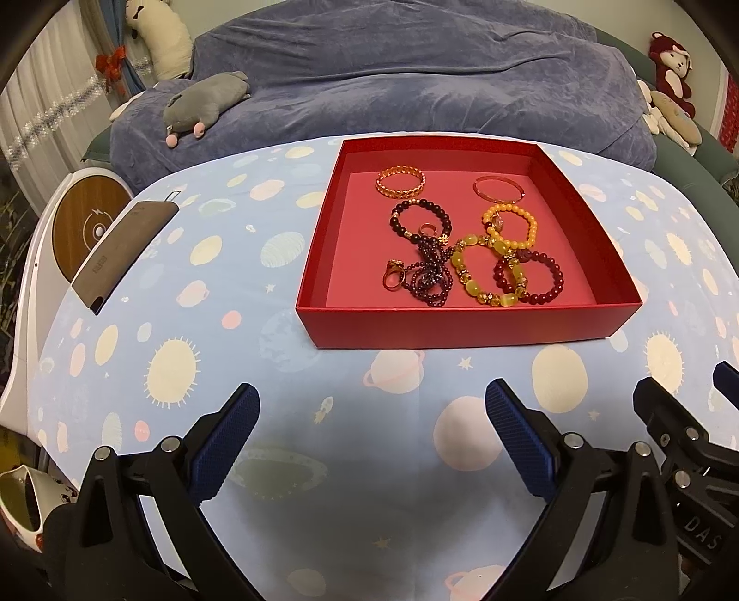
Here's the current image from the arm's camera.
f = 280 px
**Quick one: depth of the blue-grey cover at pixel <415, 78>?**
Close to 77.6 centimetres.

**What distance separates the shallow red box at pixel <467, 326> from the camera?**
Depth: 16.2 centimetres.

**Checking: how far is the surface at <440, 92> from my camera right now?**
Looks like 68.6 centimetres.

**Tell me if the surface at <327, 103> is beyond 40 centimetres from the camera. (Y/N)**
Y

